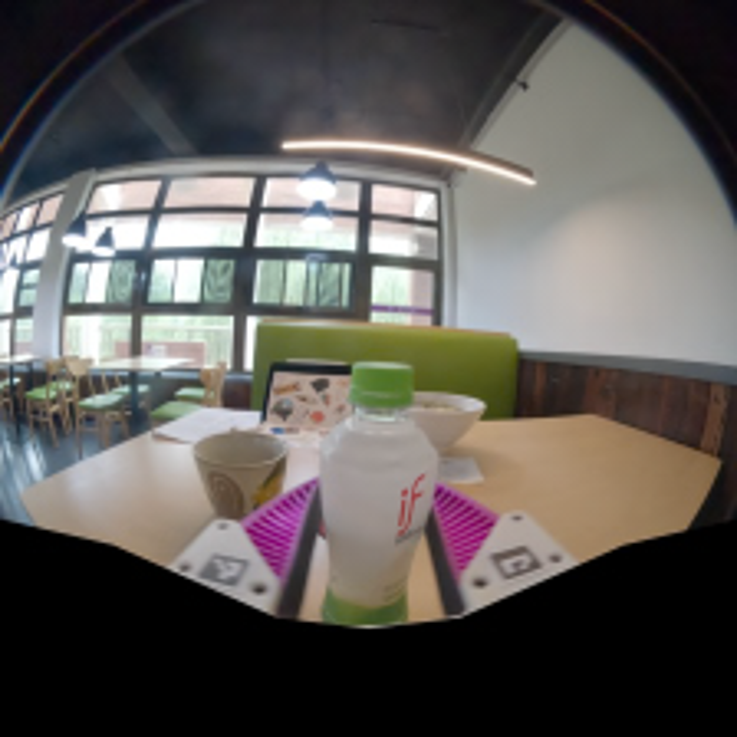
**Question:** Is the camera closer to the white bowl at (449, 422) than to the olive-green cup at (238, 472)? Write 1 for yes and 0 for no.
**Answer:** 0

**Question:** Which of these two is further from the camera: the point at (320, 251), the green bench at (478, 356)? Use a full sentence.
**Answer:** Out of the point at (320, 251) and the green bench at (478, 356), the one further from the camera is the point at (320, 251).

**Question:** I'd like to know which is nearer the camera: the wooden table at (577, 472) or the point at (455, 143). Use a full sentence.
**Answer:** In this photo, of the wooden table at (577, 472) and the point at (455, 143), the one closer to the camera is the wooden table at (577, 472).

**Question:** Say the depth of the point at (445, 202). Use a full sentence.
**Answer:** In this image, the depth of the point at (445, 202) is roughly 301.8cm.

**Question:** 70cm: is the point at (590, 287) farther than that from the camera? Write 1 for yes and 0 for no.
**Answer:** 1

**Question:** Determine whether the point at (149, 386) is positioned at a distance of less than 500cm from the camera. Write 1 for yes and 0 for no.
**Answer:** 1

